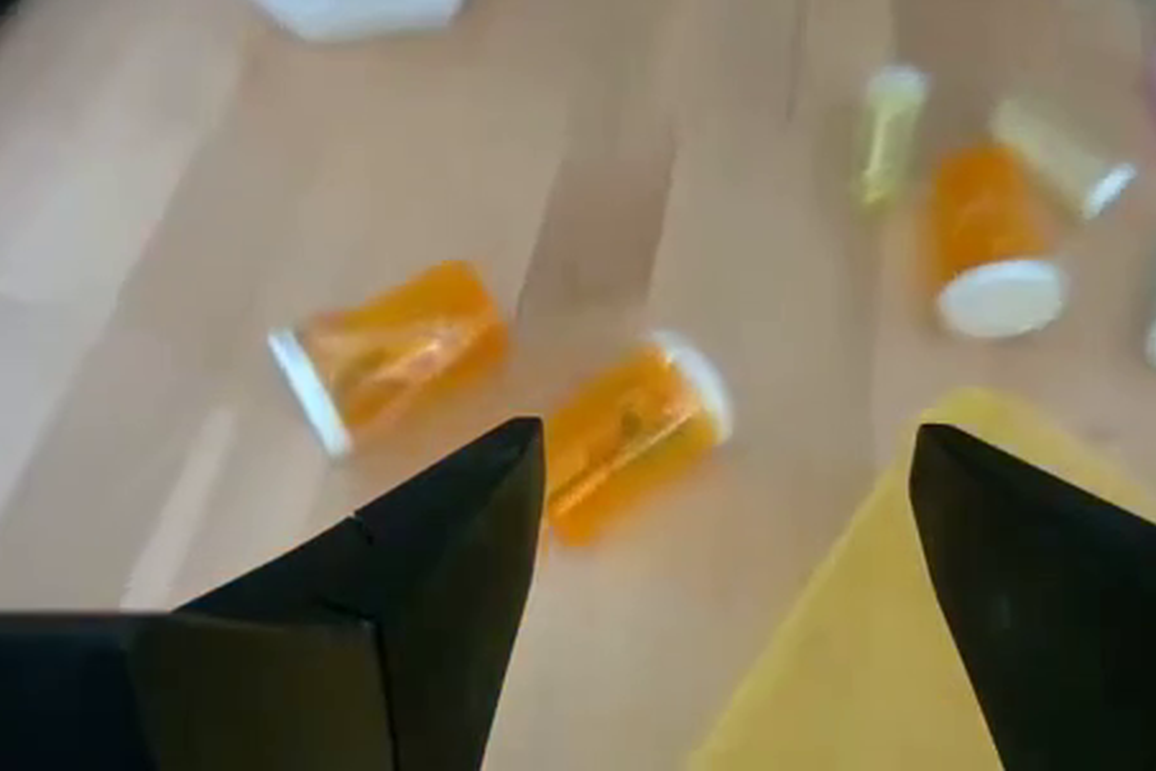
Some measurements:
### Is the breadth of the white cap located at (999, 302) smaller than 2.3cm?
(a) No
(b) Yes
(a) No

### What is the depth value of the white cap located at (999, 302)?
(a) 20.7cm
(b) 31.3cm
(b) 31.3cm

